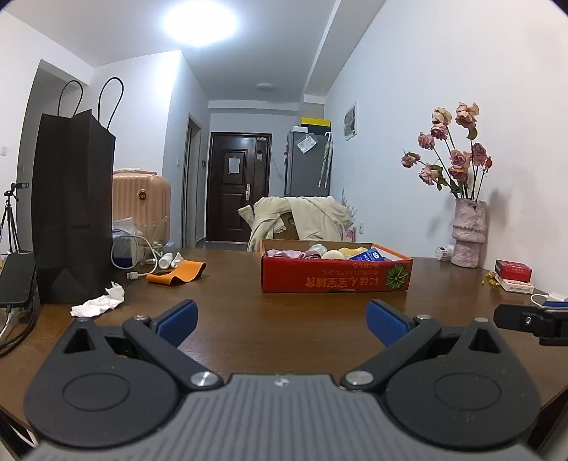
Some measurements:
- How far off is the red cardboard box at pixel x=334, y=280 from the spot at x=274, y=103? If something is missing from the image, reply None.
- Approx. 4.62 metres
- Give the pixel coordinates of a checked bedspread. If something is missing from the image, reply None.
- None
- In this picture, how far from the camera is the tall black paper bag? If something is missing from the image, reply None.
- Approx. 0.32 metres
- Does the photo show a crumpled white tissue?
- Yep
